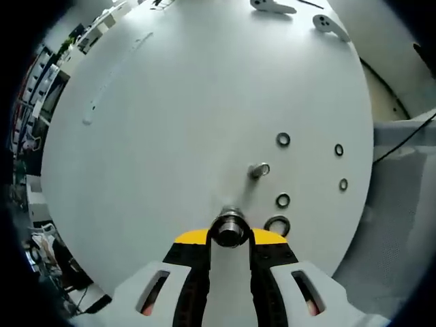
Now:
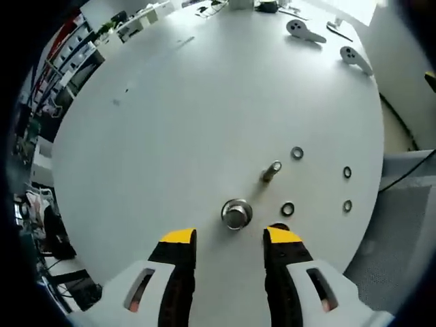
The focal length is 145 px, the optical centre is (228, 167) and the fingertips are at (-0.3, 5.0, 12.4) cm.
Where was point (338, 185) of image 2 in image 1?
[330, 165]
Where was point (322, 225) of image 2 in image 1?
[320, 208]
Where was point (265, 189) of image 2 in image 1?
[256, 186]
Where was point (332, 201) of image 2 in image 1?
[326, 182]
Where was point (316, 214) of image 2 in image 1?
[312, 199]
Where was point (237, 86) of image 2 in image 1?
[207, 76]
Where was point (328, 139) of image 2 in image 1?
[314, 118]
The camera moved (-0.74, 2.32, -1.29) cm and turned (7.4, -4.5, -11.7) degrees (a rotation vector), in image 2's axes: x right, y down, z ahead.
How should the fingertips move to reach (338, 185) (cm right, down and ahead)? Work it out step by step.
In image 1: (330, 165)
Lens distortion: large, but it has little effect on this depth
Corrected for the turn = (330, 165) rotated by (-7.4, 4.5, 11.7) degrees = (346, 208)
Shift in y = 208 − 185 = 23 px
Pixels from centre = 208 − 167 = 41 px
Depth = (focal length × move down − pixels from centre × move ahead) / shift = (145 × 2.32 − 41 × (-1.29)) / 23 = (336.4 − (-52.89)) / 23 = 389.29 / 23 = 16.9 cm
Right of the camera ≈ 16.4 cm
Down from the camera ≈ 2.8 cm
Offset = (right, down, depth) − fingertips = (16.4, 2.8, 16.9) − (-0.3, 5.0, 12.4) = (16.7, -2.2, 4.5) cm
Would closing now pinch that exact spot? no
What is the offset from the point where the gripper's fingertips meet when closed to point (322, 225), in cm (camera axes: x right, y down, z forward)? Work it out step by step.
In image 1: (320, 208)
Lens distortion: large, but it has little effect on this depth
Corrected for the turn = (320, 208) rotated by (-7.4, 4.5, 11.7) degrees = (329, 254)
Shift in y = 254 − 225 = 29 px
Pixels from centre = 254 − 167 = 87 px
Depth = (focal length × move down − pixels from centre × move ahead) / shift = (145 × 2.32 − 87 × (-1.29)) / 29 = (336.4 − (-112.23)) / 29 = 448.63 / 29 = 15.5 cm
Right of the camera ≈ 12.9 cm
Down from the camera ≈ 8.0 cm
Offset = (right, down, depth) − fingertips = (12.9, 8.0, 15.5) − (-0.3, 5.0, 12.4) = (13.2, 3.0, 3.1) cm
Would closing now pinch that exact spot? no
